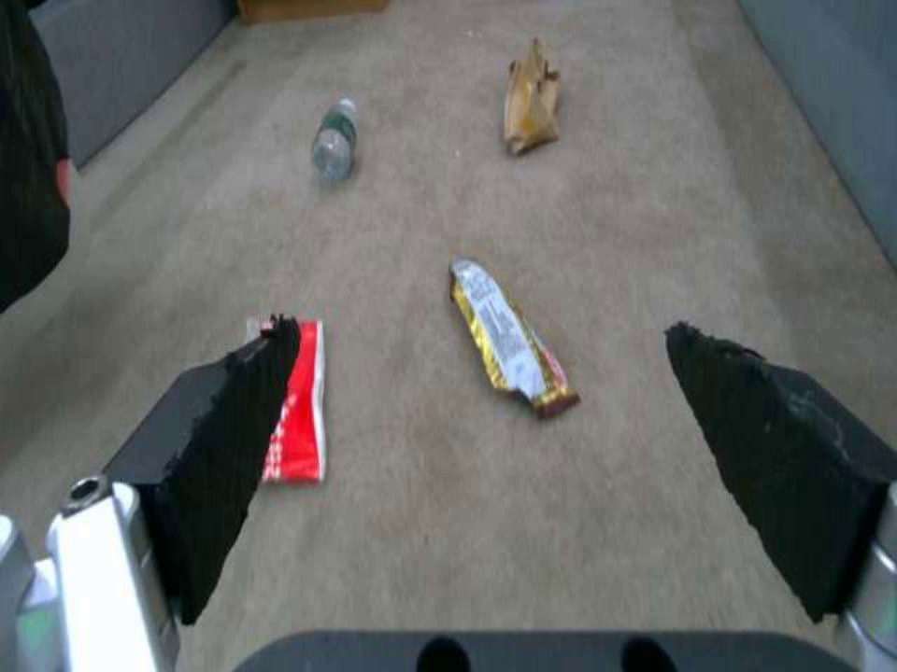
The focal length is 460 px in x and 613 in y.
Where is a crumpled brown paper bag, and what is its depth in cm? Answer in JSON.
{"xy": [532, 97], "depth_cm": 67.4}
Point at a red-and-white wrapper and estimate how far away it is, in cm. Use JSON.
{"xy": [304, 410], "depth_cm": 44.4}
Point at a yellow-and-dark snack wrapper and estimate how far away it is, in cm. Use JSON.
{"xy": [509, 336], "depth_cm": 44.7}
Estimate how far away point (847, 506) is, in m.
0.07
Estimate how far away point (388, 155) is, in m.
0.74
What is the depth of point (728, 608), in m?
0.32
